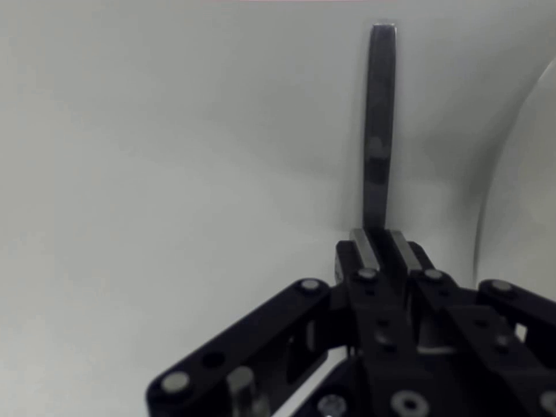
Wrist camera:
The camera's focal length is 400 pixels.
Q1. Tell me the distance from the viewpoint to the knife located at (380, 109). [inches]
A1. ~6.3 in

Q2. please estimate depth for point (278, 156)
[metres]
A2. ~0.171 m

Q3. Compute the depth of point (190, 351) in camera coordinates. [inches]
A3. ~7.5 in

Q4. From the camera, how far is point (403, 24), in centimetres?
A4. ~15.8 cm

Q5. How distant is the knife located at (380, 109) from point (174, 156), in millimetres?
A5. ~90 mm

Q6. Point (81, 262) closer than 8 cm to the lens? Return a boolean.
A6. false

